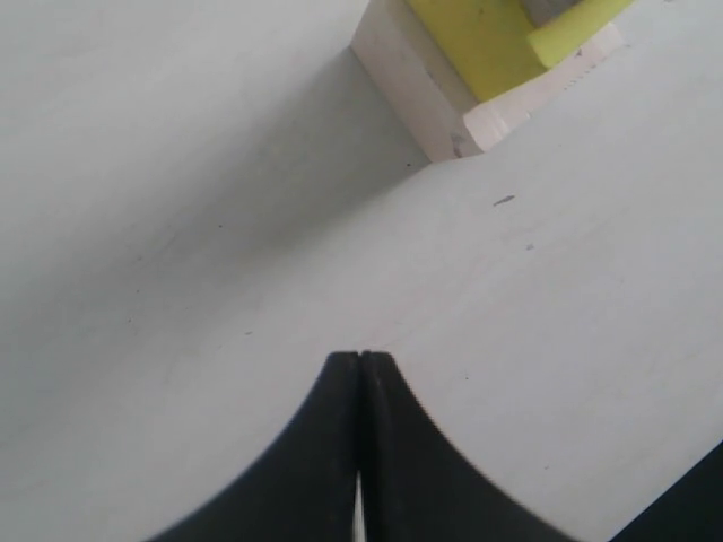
Query: How far away does the surface at (588, 433) sit from the point where this was shot?
Result: 13.5 inches
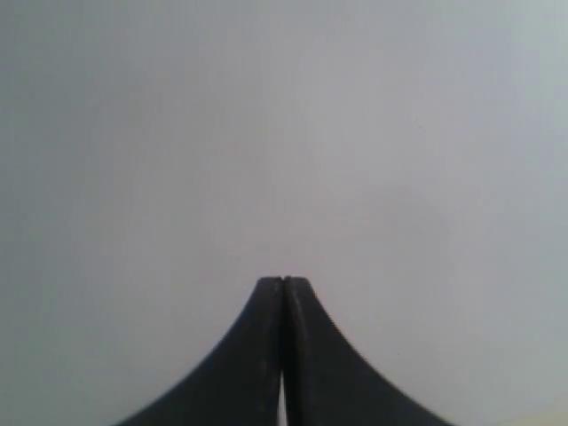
Query: How far away does the surface at (67, 363) sit from the point where this was shot?
Result: 22.4 inches
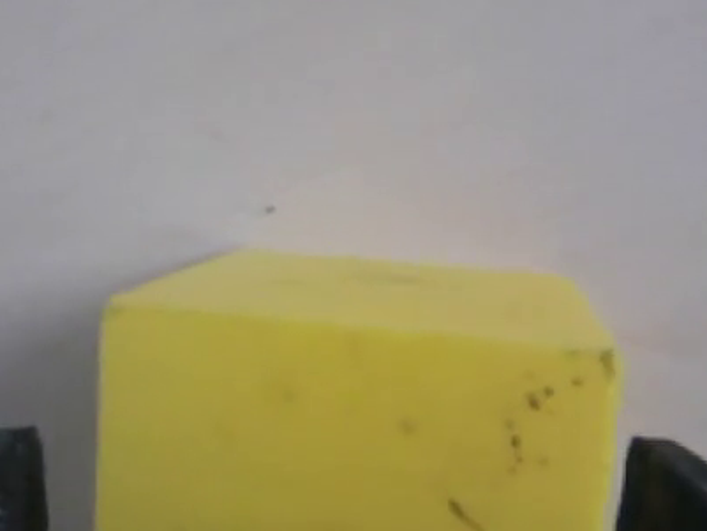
Query: How far away does the surface at (397, 313) sit from the point where this was shot?
Result: 4.0 inches
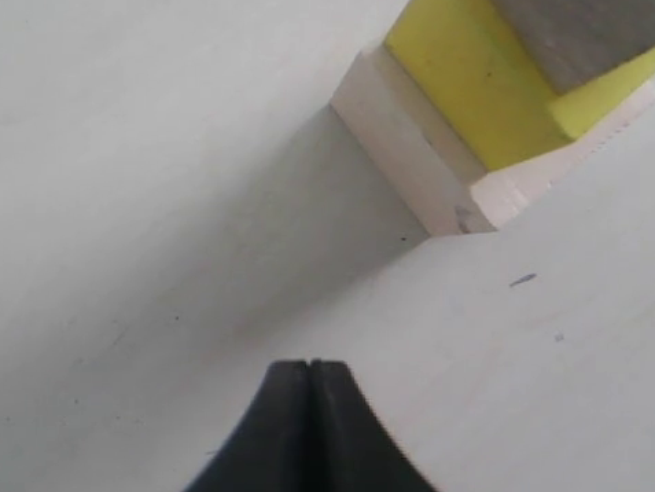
Query: How far away does the surface at (622, 173) sit from the point where this was shot?
Result: 13.0 inches
